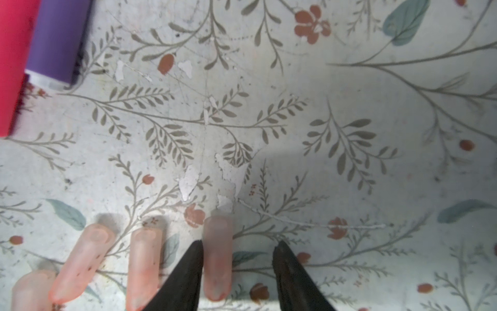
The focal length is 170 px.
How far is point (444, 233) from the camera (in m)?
0.096
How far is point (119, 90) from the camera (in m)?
0.095
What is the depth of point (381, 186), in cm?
9.6
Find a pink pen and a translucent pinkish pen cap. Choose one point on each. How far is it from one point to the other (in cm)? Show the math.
Pink pen: pixel (218, 225), depth: about 9.4 cm
Translucent pinkish pen cap: pixel (97, 238), depth: about 9.2 cm
Gap in the image plane: about 6.4 cm
Depth gap = 9.4 - 9.2 = 0.2 cm
Straight-line distance = sqrt(gap in the image plane^2 + depth gap^2) = sqrt(6.4^2 + 0.2^2) = 6.4 cm
